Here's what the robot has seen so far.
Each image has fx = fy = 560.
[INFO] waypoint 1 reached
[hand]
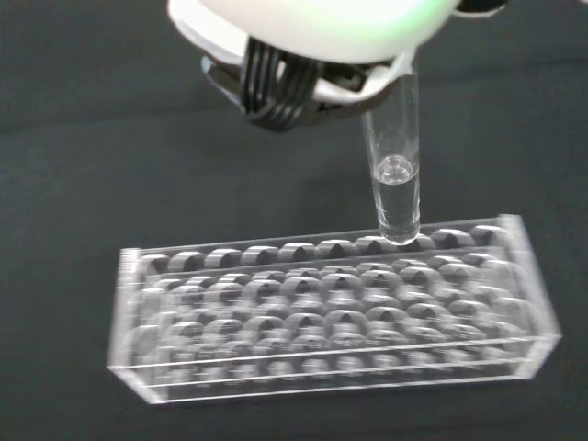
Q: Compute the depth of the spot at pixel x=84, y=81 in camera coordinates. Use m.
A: 0.573 meters.
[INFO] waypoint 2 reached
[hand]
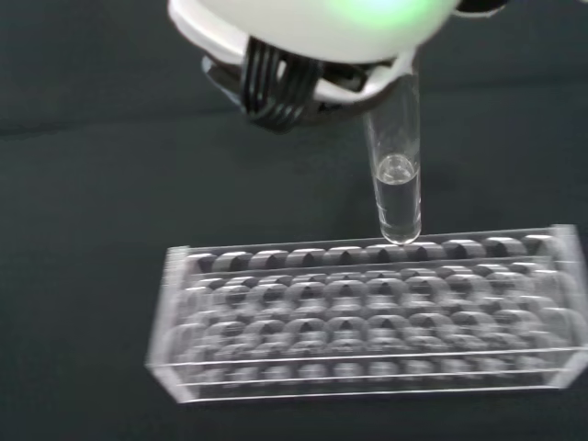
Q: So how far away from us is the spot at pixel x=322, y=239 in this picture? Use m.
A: 0.452 meters.
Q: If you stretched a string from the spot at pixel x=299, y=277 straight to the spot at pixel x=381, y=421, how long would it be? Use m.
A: 0.118 meters.
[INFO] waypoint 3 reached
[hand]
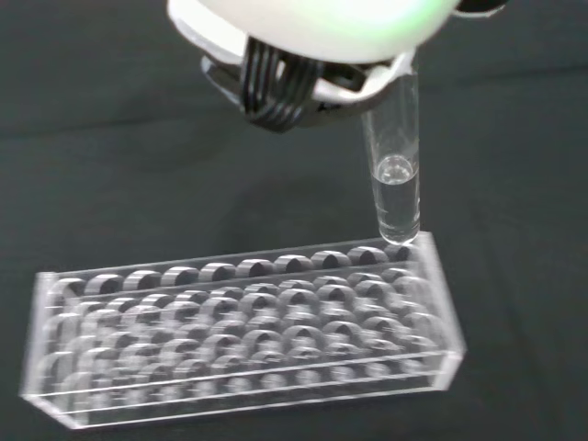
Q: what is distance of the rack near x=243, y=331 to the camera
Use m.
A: 0.409 meters.
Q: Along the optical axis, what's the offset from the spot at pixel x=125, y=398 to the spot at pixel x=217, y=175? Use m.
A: 0.108 meters.
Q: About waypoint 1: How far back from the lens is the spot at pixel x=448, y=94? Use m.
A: 0.520 meters.
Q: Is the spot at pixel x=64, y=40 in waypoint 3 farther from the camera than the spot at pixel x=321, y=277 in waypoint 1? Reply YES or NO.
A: YES.
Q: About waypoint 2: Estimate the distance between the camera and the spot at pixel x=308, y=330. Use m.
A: 0.406 meters.
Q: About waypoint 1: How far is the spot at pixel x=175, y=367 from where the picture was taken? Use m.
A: 0.391 meters.
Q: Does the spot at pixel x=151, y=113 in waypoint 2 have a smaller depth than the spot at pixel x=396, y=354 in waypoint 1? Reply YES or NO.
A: NO.
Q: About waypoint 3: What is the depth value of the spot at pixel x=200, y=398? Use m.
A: 0.386 meters.
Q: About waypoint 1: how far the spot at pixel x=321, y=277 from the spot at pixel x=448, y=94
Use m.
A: 0.223 meters.
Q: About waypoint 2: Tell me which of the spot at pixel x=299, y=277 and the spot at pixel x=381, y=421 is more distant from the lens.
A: The spot at pixel x=299, y=277.
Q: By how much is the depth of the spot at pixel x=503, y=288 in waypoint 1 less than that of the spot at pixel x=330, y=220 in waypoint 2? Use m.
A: 0.081 meters.
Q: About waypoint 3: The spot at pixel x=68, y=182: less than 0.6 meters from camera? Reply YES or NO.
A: YES.
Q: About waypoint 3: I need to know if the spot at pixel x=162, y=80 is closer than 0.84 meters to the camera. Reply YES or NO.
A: YES.
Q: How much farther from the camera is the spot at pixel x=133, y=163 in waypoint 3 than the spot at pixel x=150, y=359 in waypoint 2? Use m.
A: 0.097 meters.
